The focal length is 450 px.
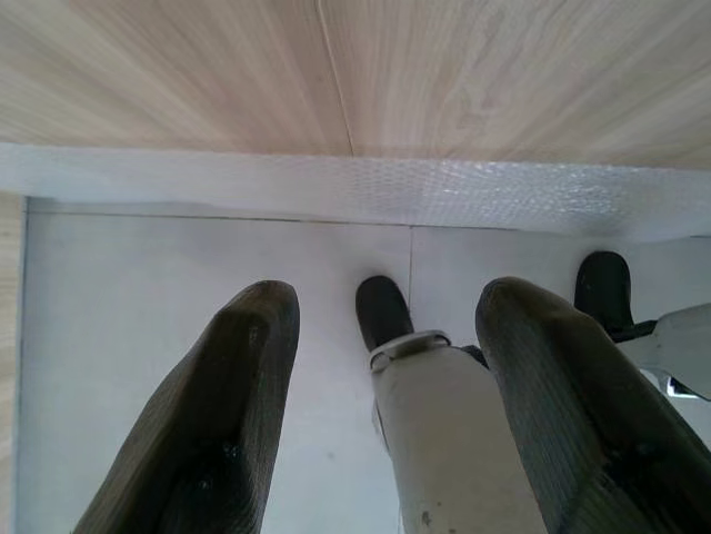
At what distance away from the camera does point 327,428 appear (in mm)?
637

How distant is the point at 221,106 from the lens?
0.26m

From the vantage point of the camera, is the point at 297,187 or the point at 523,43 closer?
the point at 523,43

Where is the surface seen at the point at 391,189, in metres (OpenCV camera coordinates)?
(0.030, -0.074, 0.430)

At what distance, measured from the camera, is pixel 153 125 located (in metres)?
0.30

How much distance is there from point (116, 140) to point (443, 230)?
1.380 ft

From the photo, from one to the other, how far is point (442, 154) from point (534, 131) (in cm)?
7.1

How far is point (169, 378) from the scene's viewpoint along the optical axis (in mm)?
66

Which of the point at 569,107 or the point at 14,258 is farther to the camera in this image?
the point at 14,258

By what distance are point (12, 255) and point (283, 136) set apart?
0.54 metres

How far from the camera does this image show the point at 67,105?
0.28m

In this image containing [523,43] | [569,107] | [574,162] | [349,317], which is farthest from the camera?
[349,317]

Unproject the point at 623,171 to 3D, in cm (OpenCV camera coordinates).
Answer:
(20.4, -7.4, 34.3)

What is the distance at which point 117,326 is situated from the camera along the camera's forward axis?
648 millimetres

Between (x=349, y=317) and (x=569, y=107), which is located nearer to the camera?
(x=569, y=107)

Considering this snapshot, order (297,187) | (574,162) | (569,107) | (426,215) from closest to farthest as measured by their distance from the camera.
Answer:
1. (569,107)
2. (574,162)
3. (297,187)
4. (426,215)

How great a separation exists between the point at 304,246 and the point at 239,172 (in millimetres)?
240

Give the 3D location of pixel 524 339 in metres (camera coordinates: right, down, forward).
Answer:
(0.029, 0.013, 0.080)

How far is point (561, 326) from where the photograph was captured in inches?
2.83

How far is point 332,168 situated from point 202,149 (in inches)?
4.09

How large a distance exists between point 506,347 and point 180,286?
62.6 centimetres

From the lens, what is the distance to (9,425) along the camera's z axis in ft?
2.09

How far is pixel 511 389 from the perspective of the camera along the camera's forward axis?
89 mm
